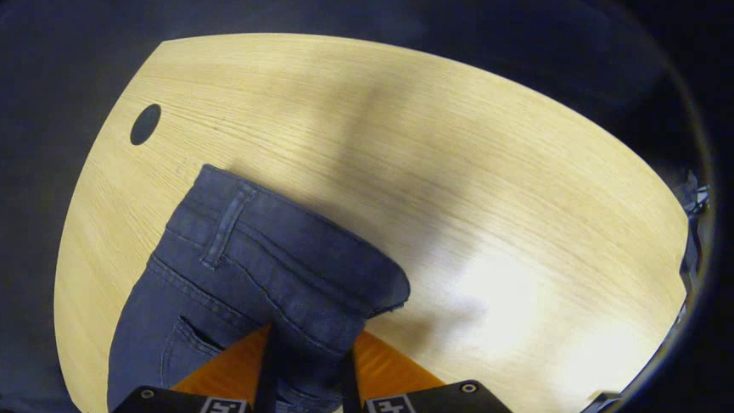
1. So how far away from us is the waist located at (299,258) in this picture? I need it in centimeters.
13 cm
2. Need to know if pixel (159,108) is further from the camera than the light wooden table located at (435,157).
yes
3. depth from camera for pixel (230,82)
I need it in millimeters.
193 mm
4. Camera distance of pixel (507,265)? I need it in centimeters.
13 cm
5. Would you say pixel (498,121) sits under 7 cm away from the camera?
no
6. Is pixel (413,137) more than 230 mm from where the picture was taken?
no
